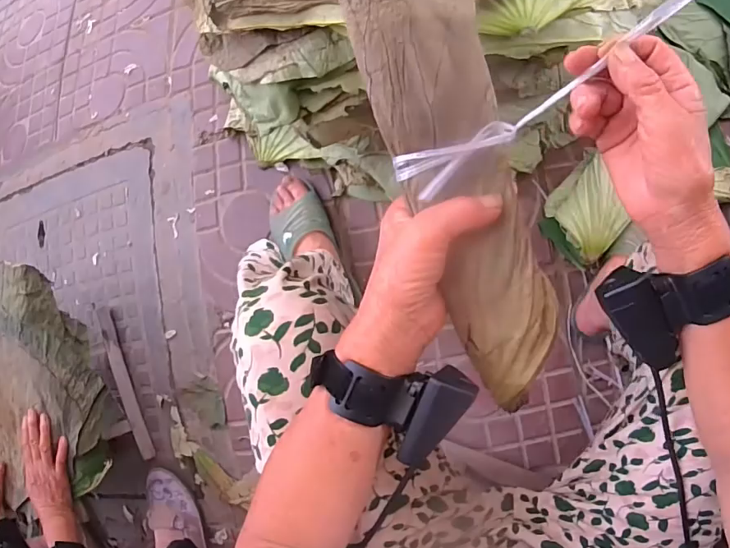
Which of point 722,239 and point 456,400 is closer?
point 722,239

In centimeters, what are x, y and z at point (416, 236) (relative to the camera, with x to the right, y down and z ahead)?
(3.0, -2.2, 29.7)

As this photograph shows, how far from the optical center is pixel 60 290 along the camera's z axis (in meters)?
0.880

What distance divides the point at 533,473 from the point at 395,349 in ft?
1.643

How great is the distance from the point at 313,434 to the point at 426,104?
0.217 meters

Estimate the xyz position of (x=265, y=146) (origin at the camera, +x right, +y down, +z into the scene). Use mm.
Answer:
(-165, -200, 791)

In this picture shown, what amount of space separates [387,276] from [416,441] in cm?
11.1

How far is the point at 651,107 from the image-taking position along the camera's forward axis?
0.230 m

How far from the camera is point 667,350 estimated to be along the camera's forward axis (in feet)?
0.920

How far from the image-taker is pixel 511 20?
1.305 ft

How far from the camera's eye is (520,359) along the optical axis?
322 millimetres

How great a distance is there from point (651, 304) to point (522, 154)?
458 mm

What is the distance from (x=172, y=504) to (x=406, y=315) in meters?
0.703

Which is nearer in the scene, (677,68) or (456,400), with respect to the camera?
(677,68)

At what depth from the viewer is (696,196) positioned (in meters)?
0.228

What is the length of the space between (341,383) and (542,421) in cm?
51.4

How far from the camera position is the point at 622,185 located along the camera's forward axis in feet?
0.900

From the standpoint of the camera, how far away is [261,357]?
0.347 meters

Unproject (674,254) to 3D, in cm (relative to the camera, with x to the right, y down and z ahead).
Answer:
(18.0, -1.2, 25.7)

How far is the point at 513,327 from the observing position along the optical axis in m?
0.316
